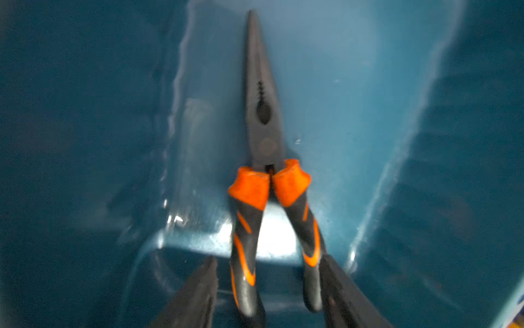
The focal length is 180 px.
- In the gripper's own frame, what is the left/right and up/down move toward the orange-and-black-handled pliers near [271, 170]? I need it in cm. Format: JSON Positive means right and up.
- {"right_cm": 0.4, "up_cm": 3.9}
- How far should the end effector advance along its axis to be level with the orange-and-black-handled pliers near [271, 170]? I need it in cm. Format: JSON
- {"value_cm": 2.4}
